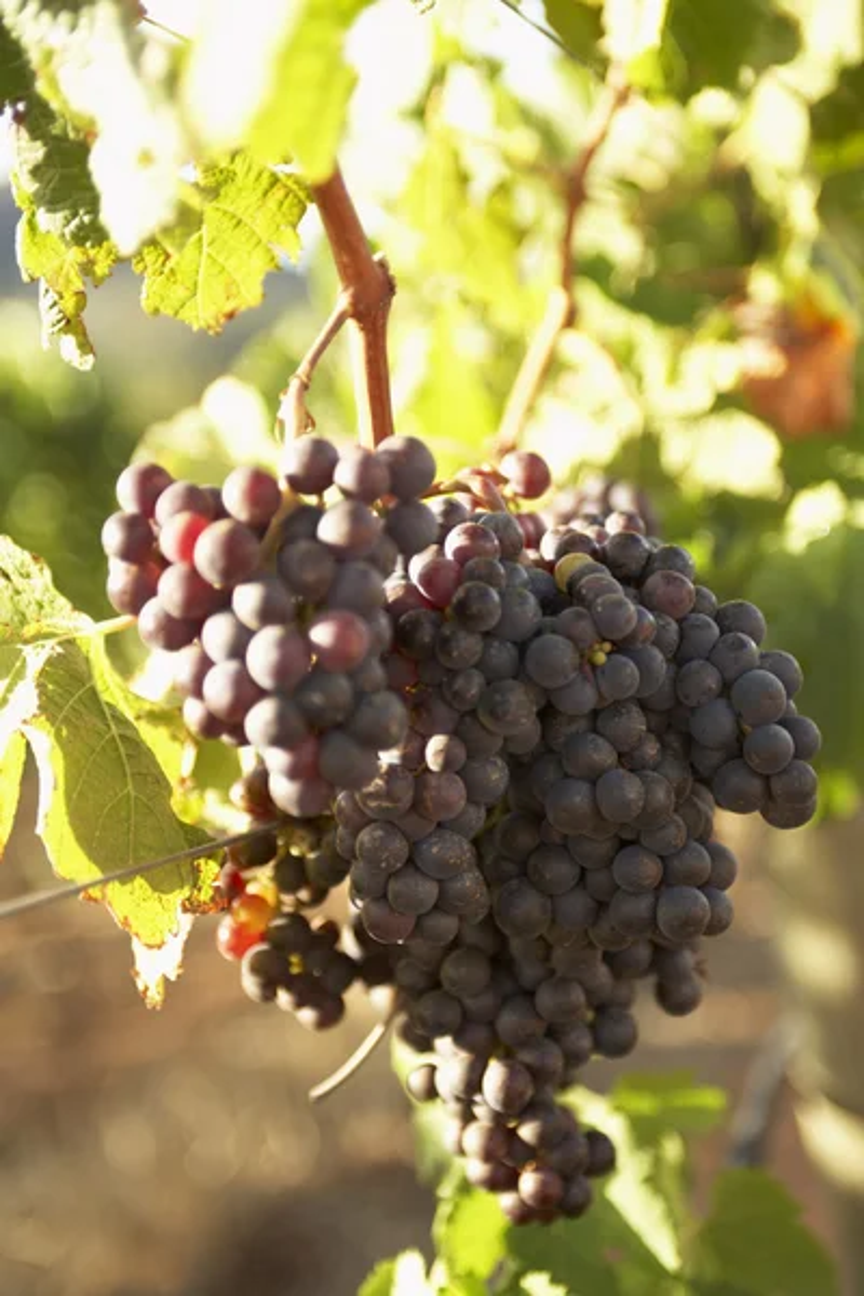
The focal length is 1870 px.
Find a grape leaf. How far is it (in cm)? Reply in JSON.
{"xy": [106, 806], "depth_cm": 48.6}
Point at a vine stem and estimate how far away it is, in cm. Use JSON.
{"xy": [564, 268], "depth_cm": 68.8}
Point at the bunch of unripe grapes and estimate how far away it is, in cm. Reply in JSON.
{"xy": [467, 767], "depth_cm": 45.1}
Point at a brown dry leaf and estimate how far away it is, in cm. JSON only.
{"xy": [800, 370], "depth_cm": 78.0}
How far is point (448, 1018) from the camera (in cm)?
49.8
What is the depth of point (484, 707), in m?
0.45
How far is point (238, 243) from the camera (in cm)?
49.1
